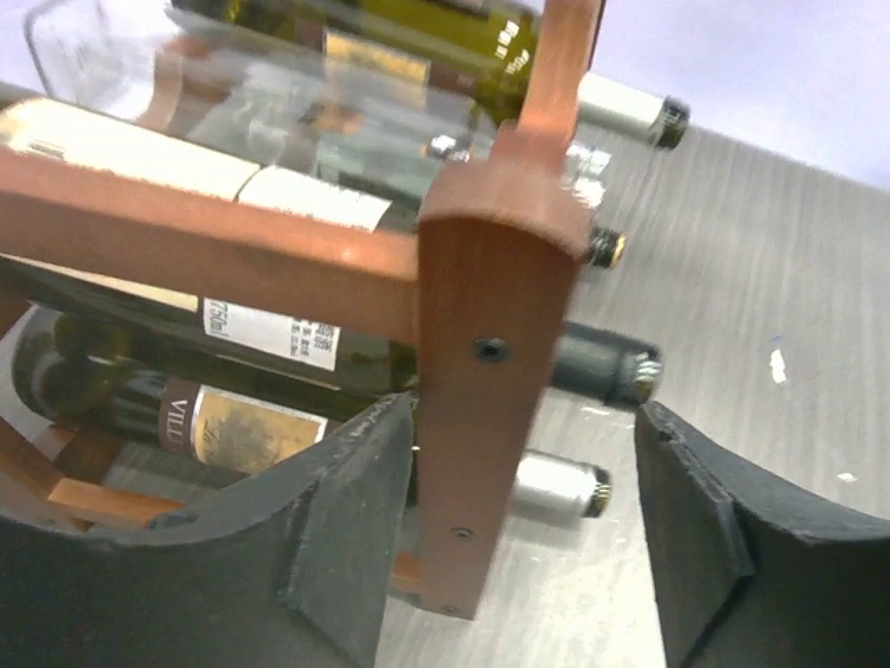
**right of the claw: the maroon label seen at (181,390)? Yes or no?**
no

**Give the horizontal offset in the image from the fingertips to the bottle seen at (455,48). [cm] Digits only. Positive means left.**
3.8

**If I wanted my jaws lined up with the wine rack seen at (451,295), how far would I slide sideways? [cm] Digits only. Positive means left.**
1.3

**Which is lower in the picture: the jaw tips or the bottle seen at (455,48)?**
the jaw tips

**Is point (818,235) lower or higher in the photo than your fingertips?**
higher

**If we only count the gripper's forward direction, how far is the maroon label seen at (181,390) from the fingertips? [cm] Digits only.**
7.4

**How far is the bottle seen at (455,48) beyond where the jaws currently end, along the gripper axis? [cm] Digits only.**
24.3

